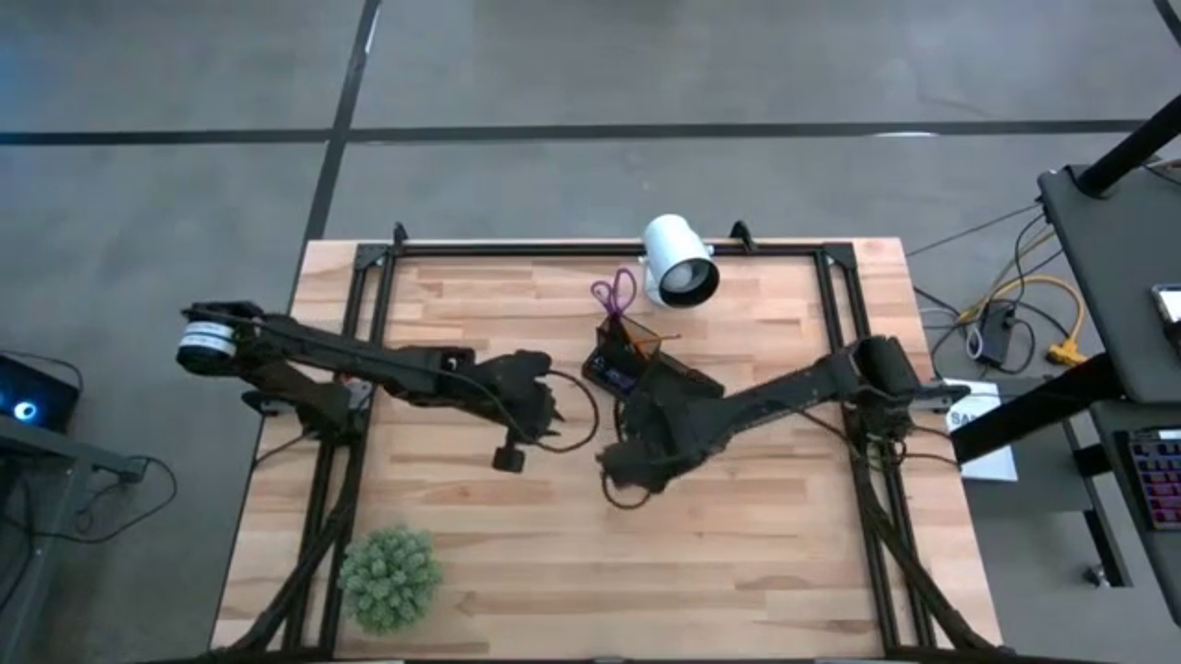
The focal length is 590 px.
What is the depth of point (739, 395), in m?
0.675
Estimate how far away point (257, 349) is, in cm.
66.6
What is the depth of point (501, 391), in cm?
75.5
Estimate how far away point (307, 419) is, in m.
0.889
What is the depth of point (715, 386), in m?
0.843
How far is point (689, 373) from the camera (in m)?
0.850
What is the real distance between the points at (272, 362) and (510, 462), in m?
0.338
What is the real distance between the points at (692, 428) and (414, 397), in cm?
35.8
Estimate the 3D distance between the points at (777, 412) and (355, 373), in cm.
50.8
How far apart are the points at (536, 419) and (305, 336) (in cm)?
31.0
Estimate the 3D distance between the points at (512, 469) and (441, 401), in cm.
15.6
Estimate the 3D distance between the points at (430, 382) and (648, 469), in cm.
29.9
